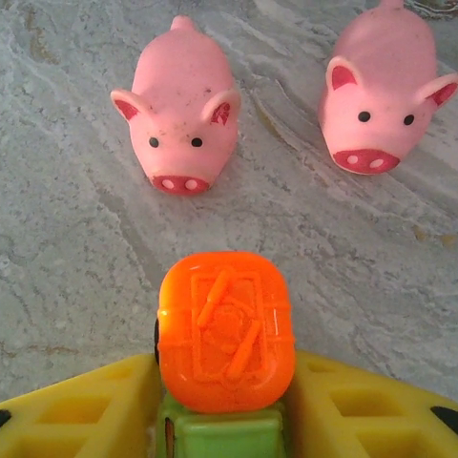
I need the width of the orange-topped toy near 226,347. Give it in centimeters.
2.5
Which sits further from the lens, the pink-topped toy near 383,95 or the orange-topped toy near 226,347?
pink-topped toy
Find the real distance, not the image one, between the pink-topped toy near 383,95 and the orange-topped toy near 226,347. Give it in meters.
0.074
